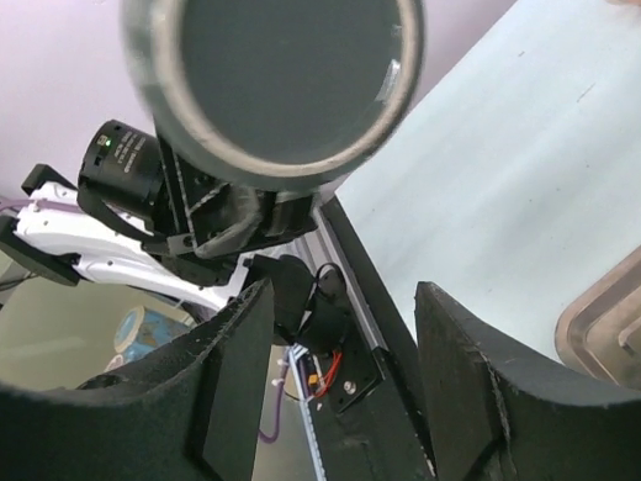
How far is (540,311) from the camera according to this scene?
0.419 m

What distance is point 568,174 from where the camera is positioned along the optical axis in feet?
1.534

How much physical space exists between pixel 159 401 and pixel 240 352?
3.9 cm

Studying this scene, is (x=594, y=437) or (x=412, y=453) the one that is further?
(x=412, y=453)

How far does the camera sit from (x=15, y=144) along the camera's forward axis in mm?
685

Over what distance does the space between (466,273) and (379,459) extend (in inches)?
8.12

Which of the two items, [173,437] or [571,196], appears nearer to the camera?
[173,437]

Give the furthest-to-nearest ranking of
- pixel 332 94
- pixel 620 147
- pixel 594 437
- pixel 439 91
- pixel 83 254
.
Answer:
pixel 439 91 > pixel 83 254 > pixel 620 147 > pixel 332 94 > pixel 594 437

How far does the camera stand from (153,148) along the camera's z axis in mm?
328

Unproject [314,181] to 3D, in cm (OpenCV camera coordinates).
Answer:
(-0.1, -1.8, 14.8)

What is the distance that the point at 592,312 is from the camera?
378 mm

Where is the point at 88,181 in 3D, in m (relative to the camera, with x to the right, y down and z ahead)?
(-0.154, -0.039, 0.328)

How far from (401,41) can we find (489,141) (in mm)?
485

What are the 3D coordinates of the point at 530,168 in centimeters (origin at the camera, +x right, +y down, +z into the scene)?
(22.8, -7.8, 50.9)

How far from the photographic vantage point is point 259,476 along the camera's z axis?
0.584 m

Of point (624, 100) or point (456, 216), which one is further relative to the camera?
point (456, 216)

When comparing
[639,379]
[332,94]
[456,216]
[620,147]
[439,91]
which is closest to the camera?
[332,94]

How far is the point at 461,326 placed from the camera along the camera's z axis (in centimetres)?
10.1

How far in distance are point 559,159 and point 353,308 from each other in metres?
0.289

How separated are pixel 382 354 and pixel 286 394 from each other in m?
0.163

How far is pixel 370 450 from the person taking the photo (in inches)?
18.72

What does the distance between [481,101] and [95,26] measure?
0.509 m

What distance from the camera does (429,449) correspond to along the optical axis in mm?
434
